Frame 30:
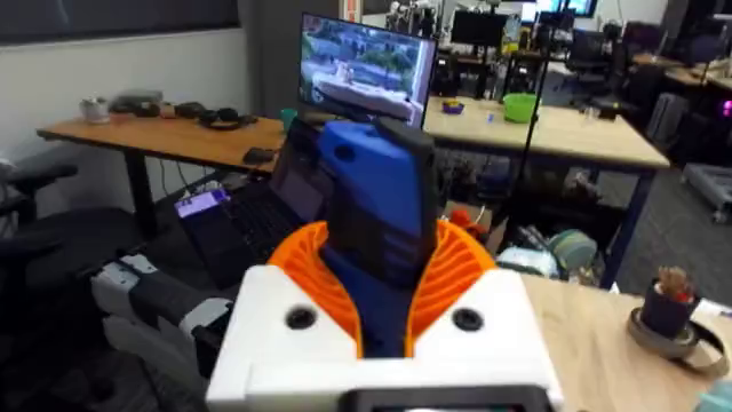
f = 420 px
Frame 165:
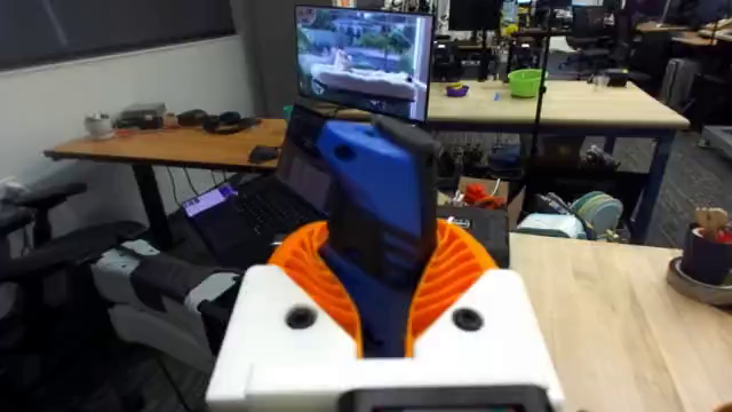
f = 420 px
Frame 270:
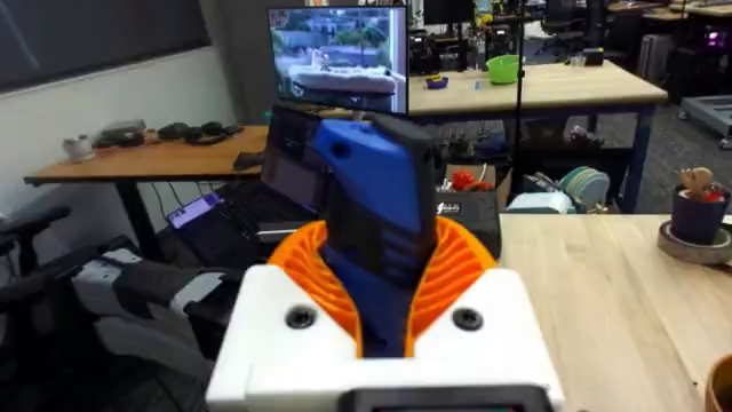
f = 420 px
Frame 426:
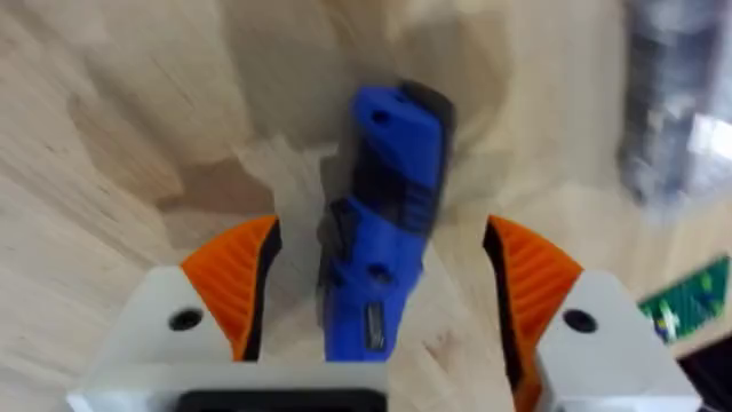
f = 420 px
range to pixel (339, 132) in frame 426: 20 centimeters
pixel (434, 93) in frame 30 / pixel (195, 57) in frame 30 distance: 165 centimeters
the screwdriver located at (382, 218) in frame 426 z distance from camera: 18 centimeters
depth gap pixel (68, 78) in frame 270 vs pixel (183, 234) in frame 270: 113 centimeters
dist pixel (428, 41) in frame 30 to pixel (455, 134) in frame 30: 89 centimeters
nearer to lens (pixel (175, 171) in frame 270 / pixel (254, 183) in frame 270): pixel (254, 183) in frame 270
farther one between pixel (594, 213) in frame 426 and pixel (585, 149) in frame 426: pixel (594, 213) in frame 426
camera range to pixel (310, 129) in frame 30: 108 centimeters
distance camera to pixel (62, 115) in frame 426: 16 centimeters
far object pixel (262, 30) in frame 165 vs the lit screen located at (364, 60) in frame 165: pixel (262, 30) in frame 165
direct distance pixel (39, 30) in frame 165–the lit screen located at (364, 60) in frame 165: 158 centimeters
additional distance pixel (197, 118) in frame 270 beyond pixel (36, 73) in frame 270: 102 centimeters
